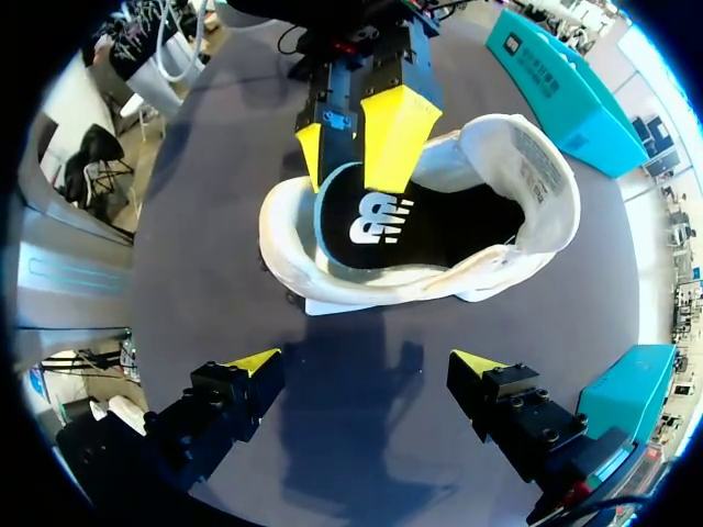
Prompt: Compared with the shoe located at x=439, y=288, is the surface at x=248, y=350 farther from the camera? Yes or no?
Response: Yes.

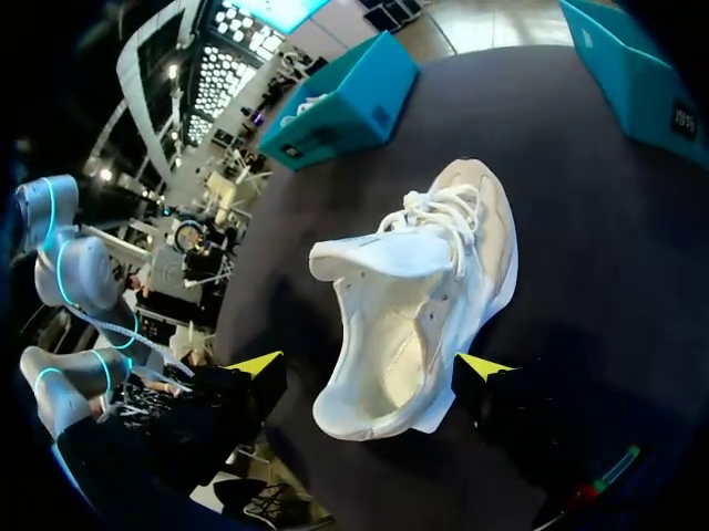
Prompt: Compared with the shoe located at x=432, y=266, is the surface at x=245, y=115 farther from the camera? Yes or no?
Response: Yes.

